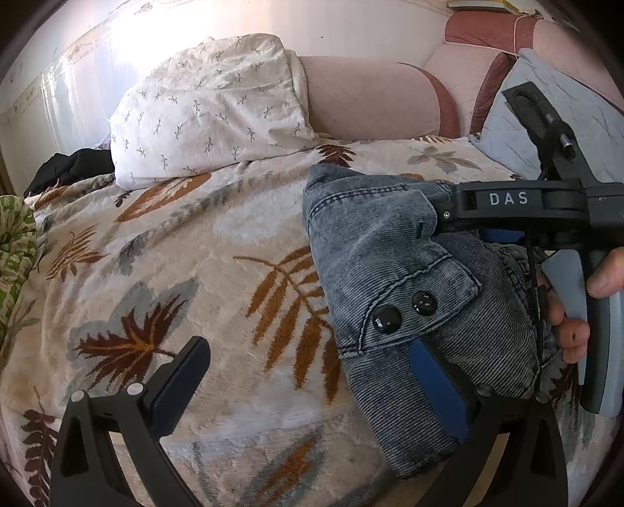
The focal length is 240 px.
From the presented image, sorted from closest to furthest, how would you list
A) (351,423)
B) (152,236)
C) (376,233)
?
(351,423) < (376,233) < (152,236)

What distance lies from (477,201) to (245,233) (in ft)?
0.63

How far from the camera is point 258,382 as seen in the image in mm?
124

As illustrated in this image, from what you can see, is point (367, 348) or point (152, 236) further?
point (152, 236)

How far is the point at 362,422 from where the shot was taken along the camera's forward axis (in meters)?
0.10

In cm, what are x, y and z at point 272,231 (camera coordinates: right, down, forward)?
(-3.3, -3.5, 22.3)

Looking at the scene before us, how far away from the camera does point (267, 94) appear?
32.3 cm

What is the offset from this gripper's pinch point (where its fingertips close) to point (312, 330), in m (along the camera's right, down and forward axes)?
(0.003, 0.005, 0.020)

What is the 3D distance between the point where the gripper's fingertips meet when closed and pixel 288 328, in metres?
0.03

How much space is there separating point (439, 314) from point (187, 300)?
0.559 feet

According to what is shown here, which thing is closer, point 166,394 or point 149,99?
point 166,394

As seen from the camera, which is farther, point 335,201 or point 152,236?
point 152,236

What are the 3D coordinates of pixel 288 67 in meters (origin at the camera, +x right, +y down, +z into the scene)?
(-0.038, -0.390, 0.345)

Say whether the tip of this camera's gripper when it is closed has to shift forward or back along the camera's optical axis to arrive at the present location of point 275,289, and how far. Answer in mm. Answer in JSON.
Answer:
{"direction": "forward", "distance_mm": 45}

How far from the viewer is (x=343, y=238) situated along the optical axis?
0.470 ft

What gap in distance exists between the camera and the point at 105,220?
0.27m

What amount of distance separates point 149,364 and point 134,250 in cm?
14.2

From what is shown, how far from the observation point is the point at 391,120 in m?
0.44

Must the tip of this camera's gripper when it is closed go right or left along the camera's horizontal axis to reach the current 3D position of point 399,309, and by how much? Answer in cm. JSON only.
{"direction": "right", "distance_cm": 4.4}

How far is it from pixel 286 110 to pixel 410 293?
1.157ft

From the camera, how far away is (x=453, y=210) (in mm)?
118

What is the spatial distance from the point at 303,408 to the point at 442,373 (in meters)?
0.07

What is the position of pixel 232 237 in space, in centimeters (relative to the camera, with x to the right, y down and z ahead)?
(-7.2, -2.9, 22.0)

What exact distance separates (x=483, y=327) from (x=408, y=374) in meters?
0.04

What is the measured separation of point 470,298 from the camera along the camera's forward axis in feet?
0.32

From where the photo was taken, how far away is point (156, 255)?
20.6 centimetres

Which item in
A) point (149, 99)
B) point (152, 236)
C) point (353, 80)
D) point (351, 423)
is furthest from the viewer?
point (353, 80)
